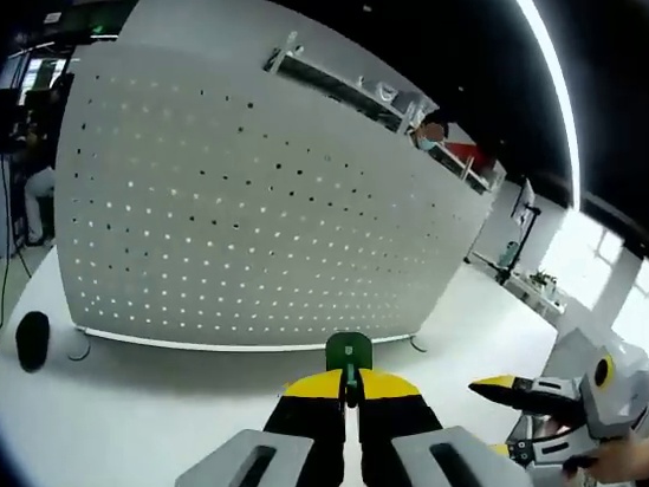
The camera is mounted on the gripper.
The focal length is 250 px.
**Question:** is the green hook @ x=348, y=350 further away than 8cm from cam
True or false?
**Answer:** True.

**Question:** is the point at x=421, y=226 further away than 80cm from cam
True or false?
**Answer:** False.

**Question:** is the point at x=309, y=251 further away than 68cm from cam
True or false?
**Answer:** False.

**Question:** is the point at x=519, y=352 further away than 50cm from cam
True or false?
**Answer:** True.

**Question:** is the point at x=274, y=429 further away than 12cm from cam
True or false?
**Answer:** False.

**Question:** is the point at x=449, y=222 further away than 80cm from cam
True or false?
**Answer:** False.

